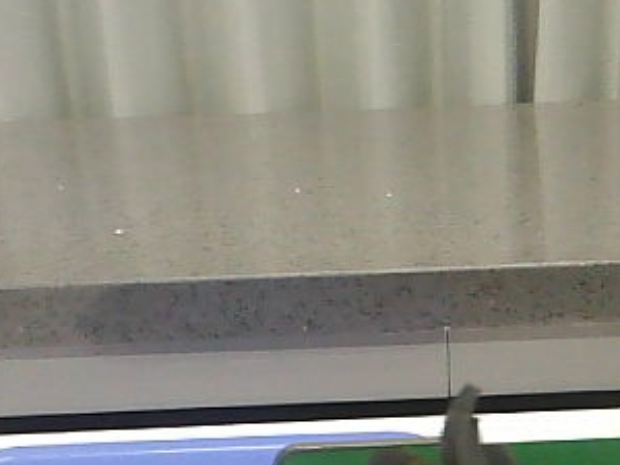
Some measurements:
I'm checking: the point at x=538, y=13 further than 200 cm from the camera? nope
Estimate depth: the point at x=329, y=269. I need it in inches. 23.9 in
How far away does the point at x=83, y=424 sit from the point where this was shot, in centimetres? 65.2 cm
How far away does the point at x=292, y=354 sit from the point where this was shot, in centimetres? 62.0 cm
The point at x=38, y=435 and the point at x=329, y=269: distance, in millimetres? 211 mm
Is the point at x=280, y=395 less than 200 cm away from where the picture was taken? yep
